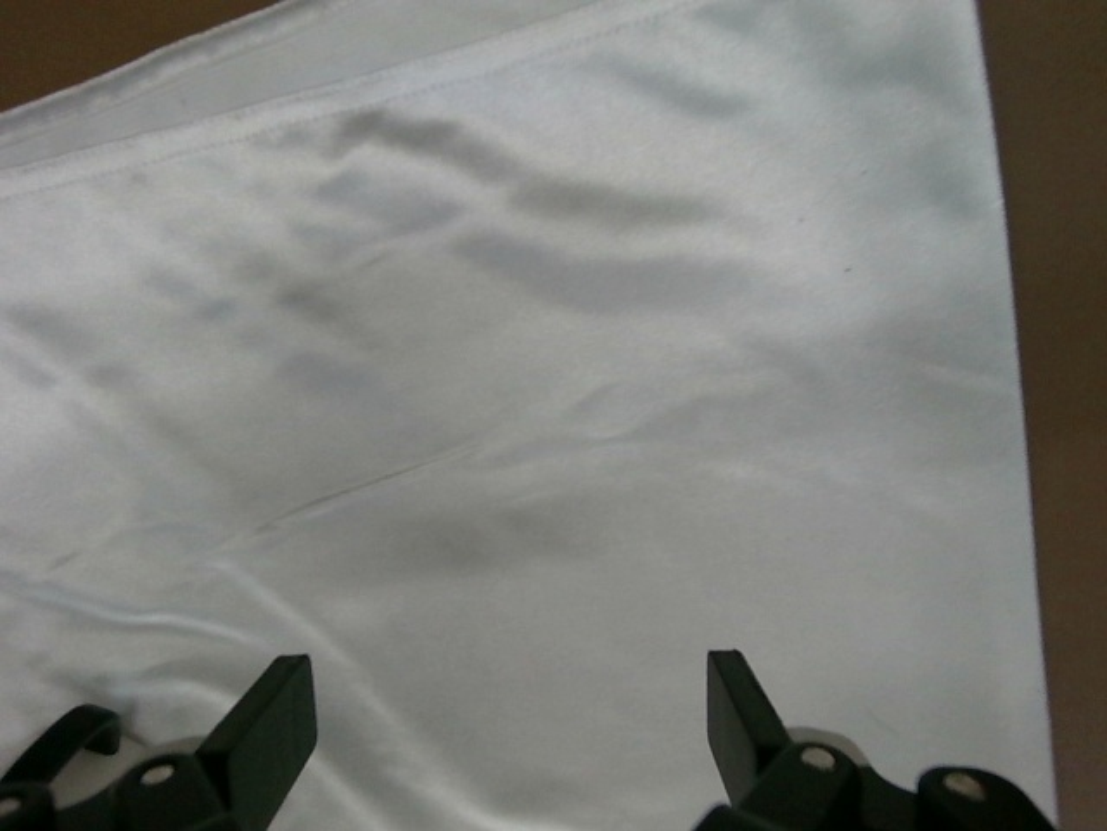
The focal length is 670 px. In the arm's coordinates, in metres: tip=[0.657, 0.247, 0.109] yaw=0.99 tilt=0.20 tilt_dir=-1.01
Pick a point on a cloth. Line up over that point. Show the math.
Cloth: at (569, 433)
Spot straight below the gripper: (549, 488)
Offset right in the picture ≈ 0.008 m
Offset up in the picture ≈ 0.023 m
Picture right, in the arm's axes = (cos(yaw), sin(yaw)) = (cos(0.99), sin(0.99)) = (0.549, 0.836)
Picture up, in the arm's axes = (-sin(yaw), cos(yaw)) = (-0.836, 0.549)
Move = offset right × picture right + offset up × picture up = 0.008 × (0.549, 0.836) + 0.023 × (-0.836, 0.549) = (-0.015, 0.019) m
Goal = tip + move = (0.657, 0.247) + (-0.015, 0.019) = (0.642, 0.266) m
Length of the move = √((-0.015)² + 0.019²) = 0.024 m
Lined up before moving (within 0.02 m)? 0.024 ≥ 0.02, so no
